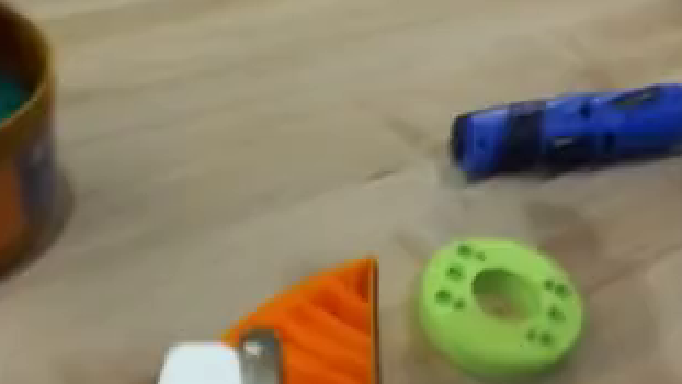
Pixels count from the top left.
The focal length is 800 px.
Tell me how far into the scene the lime-green disc located at (501, 303) sits, measured from the camera.
A. 29.7 inches
B. 17.0 inches
B
Tell me how far into the scene the surface at (325, 115) sits, measured from the camera.
A. 37.9 inches
B. 21.0 inches
B
Tell me how far into the scene the surface at (7, 260) sits, measured from the camera.
A. 11.2 inches
B. 15.9 inches
B
Tell me how far into the scene the screwdriver located at (586, 128) sits, measured from the camera.
A. 32.9 inches
B. 12.4 inches
C. 20.2 inches
D. 53.7 inches
C
Tell me how far into the scene the surface at (512, 93) sits, measured from the camera.
A. 23.2 inches
B. 35.1 inches
A
Tell me how far into the scene the surface at (290, 128) sits, measured from the camera.
A. 12.2 inches
B. 4.3 inches
C. 7.2 inches
D. 20.4 inches
D
The lime-green disc located at (501, 303) is how far from the screwdriver located at (586, 128)?
A. 3.3 inches
B. 5.8 inches
B
